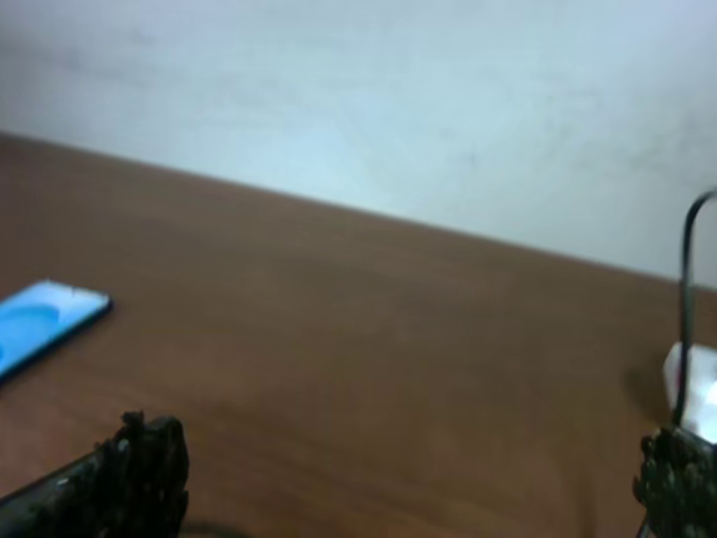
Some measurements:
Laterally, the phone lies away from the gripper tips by 306 mm to the left.
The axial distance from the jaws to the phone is 247 mm.
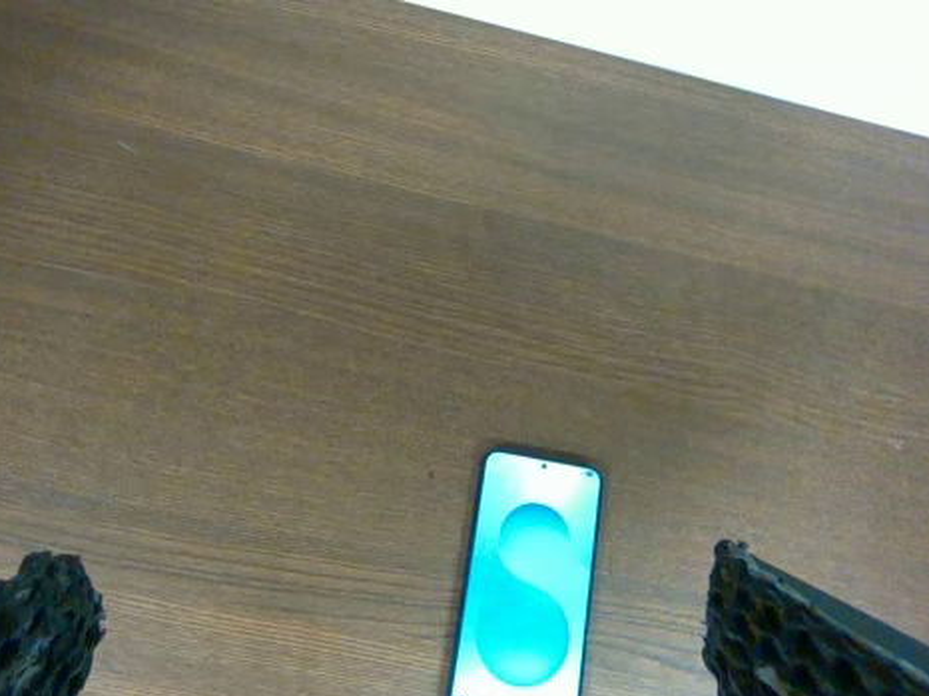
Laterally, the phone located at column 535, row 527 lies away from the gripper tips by 77 mm to the right.
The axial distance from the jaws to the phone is 232 mm.
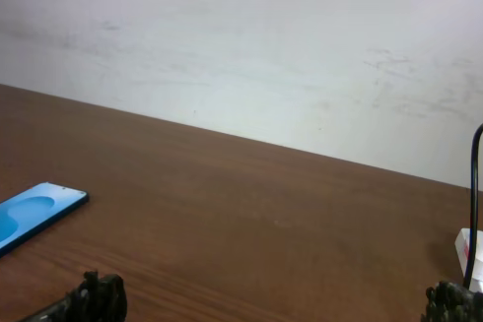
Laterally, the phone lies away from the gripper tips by 300 mm to the left.
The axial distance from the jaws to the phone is 215 mm.
